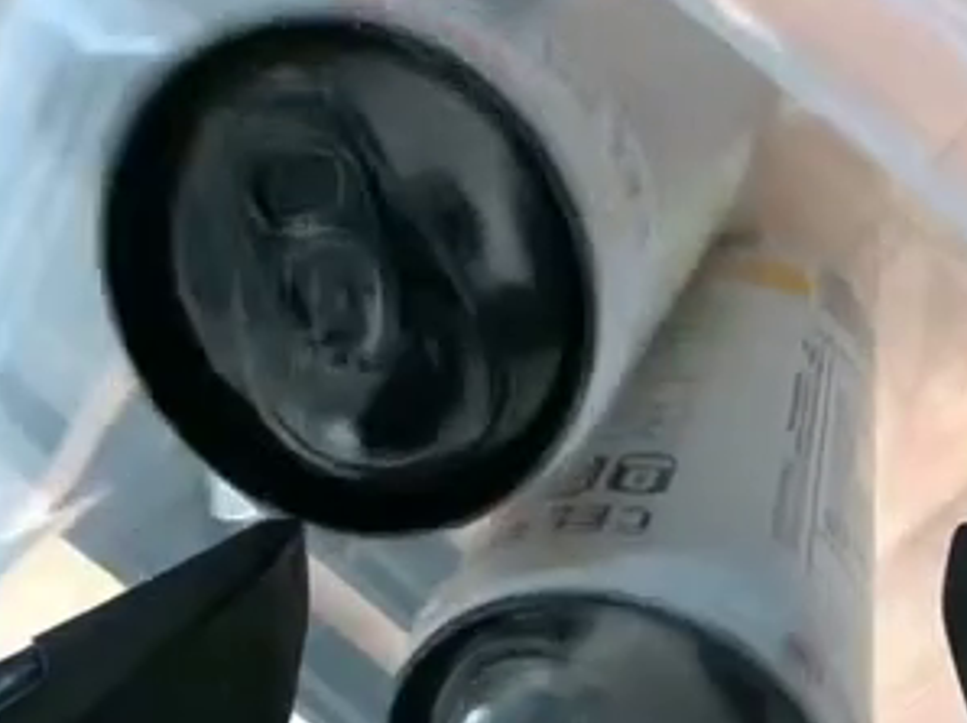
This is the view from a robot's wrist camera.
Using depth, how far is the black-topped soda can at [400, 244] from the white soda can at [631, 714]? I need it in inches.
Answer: ~2.2 inches
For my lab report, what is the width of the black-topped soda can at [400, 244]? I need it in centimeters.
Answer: The black-topped soda can at [400, 244]: about 6.0 centimeters.
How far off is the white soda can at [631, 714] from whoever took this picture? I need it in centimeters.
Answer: 11.6 centimeters.
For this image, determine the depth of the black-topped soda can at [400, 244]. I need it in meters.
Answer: Somewhere near 0.111 meters.
